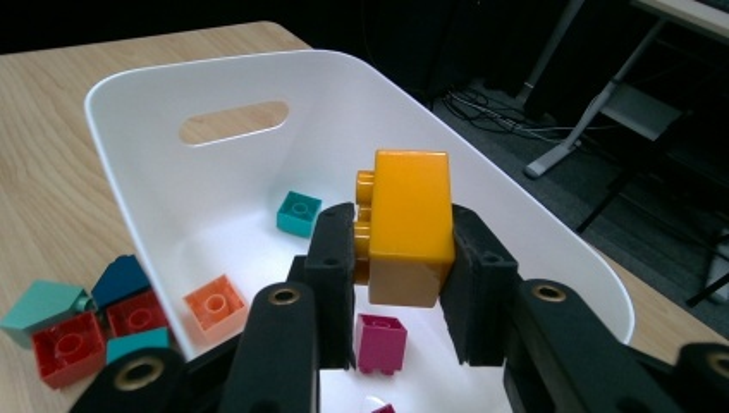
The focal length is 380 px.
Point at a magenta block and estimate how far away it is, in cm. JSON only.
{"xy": [380, 341], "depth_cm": 25.4}
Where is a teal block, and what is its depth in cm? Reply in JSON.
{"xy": [298, 212], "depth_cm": 32.8}
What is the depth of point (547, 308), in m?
0.064
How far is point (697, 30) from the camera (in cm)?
119.9
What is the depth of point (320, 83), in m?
0.288
